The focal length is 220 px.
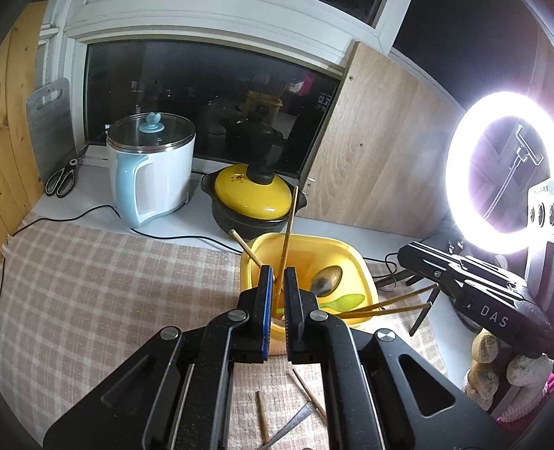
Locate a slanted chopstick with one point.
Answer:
(244, 245)

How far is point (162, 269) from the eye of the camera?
11.79 inches

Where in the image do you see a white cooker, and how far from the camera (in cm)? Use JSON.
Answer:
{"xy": [152, 171], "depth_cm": 28.7}

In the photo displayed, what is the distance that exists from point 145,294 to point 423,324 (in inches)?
21.35

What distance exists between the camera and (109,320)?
210 millimetres

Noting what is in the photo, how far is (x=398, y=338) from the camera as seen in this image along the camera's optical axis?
62 millimetres

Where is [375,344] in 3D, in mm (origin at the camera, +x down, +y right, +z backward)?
(42, 34, -63)

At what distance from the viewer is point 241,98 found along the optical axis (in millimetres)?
419

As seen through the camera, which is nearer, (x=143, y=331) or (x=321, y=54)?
(x=143, y=331)

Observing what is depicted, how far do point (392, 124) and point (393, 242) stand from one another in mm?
334

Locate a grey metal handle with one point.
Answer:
[294,422]

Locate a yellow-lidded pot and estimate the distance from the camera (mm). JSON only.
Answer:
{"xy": [251, 196], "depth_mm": 349}

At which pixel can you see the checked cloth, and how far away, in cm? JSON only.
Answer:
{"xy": [117, 277], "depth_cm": 25.7}

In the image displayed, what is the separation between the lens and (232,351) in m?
0.065

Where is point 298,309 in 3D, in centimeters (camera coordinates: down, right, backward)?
(3.4, 0.9, -8.4)

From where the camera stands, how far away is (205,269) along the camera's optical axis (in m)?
0.329

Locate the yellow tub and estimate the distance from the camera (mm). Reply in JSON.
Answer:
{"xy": [361, 263], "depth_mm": 248}

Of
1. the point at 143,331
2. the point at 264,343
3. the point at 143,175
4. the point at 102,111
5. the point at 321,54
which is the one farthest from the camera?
the point at 102,111

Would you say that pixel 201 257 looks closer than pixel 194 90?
Yes

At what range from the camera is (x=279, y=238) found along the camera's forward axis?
235 millimetres

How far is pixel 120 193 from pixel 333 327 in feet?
1.031

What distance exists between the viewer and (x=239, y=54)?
13.56 inches

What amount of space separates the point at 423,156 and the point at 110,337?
71.7 centimetres
